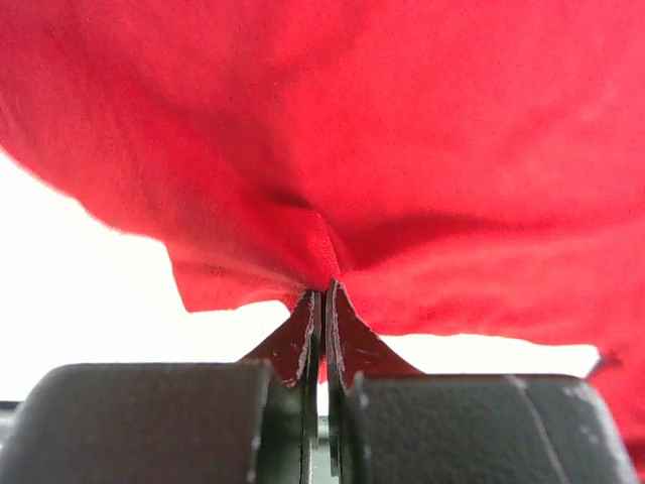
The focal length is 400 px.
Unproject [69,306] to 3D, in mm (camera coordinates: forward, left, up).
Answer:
(166, 110, -26)

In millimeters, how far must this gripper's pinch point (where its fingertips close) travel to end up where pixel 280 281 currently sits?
33

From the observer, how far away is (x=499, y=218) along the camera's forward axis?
204mm

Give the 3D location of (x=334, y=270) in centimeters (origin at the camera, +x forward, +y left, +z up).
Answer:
(17.9, -0.3, -1.2)

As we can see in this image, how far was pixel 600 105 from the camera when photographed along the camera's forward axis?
0.19m

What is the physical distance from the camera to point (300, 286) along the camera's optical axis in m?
0.17

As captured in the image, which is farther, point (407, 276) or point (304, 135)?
point (407, 276)

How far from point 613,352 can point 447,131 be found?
0.26m

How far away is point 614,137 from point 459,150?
0.09 meters

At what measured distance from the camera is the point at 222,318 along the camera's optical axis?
191 mm

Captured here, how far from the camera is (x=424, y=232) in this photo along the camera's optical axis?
194mm

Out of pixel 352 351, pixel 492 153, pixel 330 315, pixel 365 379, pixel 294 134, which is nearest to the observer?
pixel 365 379

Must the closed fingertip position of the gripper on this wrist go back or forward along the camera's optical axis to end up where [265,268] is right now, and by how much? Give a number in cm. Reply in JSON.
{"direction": "forward", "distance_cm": 2.2}

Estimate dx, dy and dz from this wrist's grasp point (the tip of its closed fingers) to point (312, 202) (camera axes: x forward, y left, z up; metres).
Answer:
(0.027, 0.005, 0.037)

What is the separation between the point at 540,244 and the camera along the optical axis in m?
0.22

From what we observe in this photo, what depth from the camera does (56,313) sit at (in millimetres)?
166

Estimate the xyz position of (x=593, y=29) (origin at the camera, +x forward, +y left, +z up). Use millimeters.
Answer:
(167, -113, 91)

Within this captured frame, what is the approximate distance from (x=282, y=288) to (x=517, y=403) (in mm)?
154

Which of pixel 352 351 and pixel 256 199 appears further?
pixel 256 199

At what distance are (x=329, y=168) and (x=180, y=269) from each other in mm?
78

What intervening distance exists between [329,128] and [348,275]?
0.07 m

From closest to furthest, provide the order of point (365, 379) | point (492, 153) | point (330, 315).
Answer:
point (365, 379) < point (330, 315) < point (492, 153)

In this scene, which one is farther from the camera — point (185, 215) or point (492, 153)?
point (492, 153)

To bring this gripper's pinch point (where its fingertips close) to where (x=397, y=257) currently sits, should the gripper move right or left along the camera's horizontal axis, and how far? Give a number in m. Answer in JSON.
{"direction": "right", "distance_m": 0.036}

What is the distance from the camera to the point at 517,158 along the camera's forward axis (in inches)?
7.53

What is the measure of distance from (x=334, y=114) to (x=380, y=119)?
2.0 centimetres

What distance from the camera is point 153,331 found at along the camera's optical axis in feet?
0.60
